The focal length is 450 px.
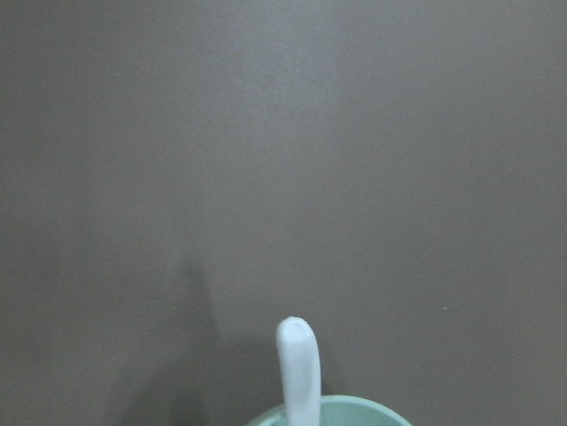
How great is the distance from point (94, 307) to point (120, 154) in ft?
0.269

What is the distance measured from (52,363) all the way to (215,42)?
20.4cm

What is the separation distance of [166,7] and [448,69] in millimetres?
222

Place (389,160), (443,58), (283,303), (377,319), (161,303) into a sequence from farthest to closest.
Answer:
(443,58)
(389,160)
(377,319)
(283,303)
(161,303)

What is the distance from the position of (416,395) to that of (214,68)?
24.1cm

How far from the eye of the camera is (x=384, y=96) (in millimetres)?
328

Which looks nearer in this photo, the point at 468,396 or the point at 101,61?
the point at 101,61

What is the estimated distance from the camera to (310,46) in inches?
12.25

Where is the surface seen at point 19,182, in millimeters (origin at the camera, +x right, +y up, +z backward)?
(-131, 15, -220)

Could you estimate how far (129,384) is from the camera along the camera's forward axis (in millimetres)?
219

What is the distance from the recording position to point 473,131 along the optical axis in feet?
1.170

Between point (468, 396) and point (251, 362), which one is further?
point (468, 396)

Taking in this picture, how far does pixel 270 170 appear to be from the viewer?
27.7 centimetres

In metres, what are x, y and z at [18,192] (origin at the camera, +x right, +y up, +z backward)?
(-0.131, 0.010, -0.219)

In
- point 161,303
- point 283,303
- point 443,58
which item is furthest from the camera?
point 443,58

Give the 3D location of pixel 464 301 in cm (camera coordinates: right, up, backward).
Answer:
(12.6, -6.2, -31.4)

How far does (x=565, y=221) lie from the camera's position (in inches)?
14.85

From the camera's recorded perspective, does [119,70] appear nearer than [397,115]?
Yes

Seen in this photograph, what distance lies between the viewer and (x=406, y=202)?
0.313 meters

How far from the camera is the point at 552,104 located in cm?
40.7

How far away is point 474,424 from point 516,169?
0.653ft

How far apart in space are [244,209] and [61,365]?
124 mm

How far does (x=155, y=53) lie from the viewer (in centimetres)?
26.4
